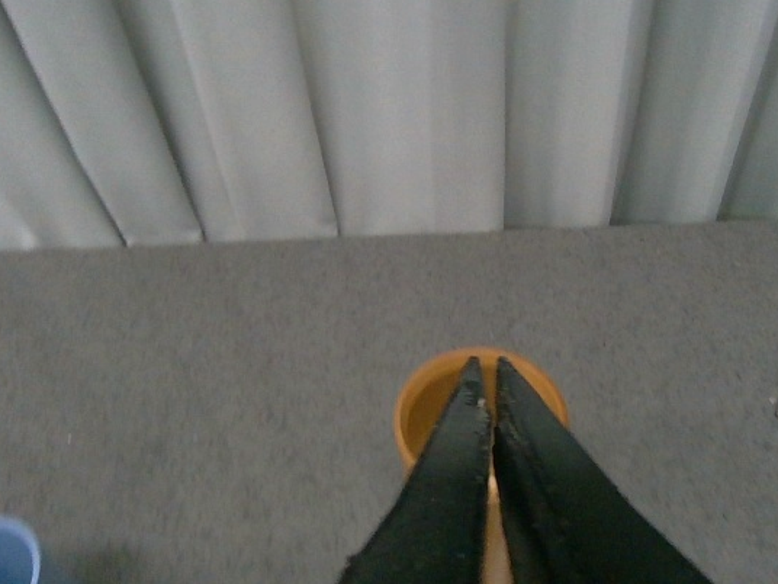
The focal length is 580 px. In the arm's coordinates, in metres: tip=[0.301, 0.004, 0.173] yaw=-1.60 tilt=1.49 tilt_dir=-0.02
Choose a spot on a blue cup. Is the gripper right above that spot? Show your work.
Blue cup: at (0, 551)
Where the gripper would land: below the image
Gap right in the image ≈ -0.220 m
Gap up in the image ≈ 0.067 m
Image right, in the arm's axes = (cos(yaw), sin(yaw)) = (cos(-1.60), sin(-1.60)) = (-0.029, -1.000)
Image up, in the arm's axes = (-sin(yaw), cos(yaw)) = (1.000, -0.029)
Move = gap right × image right + gap up × image up = -0.220 × (-0.029, -1.000) + 0.067 × (1.000, -0.029) = (0.073, 0.218) m
New position = tip + move = (0.301, 0.004) + (0.073, 0.218) = (0.374, 0.222) m
Distance to move = √(0.073² + 0.218²) = 0.230 m
Lined up (within 0.02 m)? 0.230 ≥ 0.02, so no
